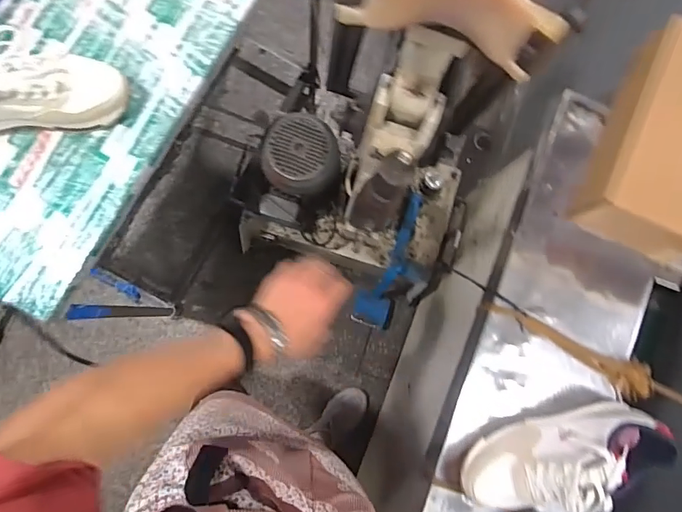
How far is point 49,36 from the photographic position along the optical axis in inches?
27.87

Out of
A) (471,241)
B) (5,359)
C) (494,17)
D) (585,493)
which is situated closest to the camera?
(494,17)

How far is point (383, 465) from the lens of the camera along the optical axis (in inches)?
42.10

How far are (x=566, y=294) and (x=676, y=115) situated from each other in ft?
1.031

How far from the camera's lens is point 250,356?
468 mm

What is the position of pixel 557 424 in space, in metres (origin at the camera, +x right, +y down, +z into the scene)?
(0.312, 0.243, 0.647)

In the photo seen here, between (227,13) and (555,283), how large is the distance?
674 mm

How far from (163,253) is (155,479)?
3.245 feet

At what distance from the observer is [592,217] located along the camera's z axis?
0.636 metres

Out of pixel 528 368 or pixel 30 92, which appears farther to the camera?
pixel 528 368

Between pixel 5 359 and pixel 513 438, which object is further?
pixel 5 359

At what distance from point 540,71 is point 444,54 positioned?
86.7 centimetres

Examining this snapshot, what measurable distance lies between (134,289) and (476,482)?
102.9cm

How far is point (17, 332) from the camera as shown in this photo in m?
1.301

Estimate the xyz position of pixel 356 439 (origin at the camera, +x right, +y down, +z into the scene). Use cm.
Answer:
(4.4, 52.8, 129.3)

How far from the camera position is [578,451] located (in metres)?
0.596

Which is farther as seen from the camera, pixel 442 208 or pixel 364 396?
pixel 364 396

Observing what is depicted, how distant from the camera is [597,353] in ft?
2.299

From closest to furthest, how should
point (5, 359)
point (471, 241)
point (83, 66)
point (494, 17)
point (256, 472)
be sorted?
1. point (494, 17)
2. point (256, 472)
3. point (83, 66)
4. point (471, 241)
5. point (5, 359)

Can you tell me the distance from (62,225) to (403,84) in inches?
21.08

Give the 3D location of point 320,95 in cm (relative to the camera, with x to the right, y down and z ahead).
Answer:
(-6.6, -52.4, 152.0)

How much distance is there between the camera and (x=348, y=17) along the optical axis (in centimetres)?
44.0

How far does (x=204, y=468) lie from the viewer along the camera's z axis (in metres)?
0.486
